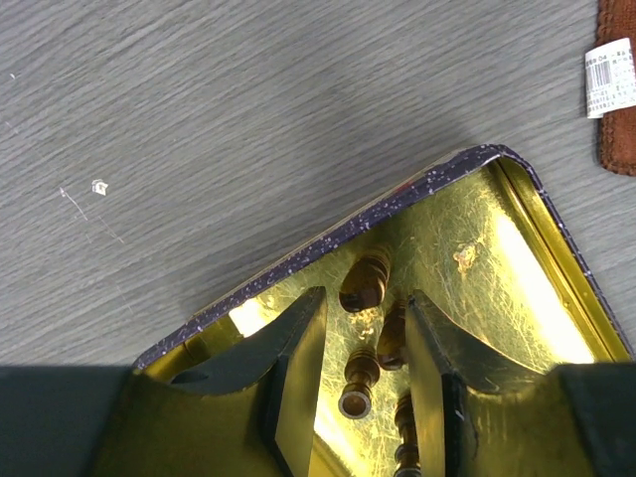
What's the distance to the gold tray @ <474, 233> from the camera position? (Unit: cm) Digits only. 18.2
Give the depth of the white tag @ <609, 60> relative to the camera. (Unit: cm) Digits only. 15.7
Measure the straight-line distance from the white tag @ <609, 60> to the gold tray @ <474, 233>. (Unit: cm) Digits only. 8.1
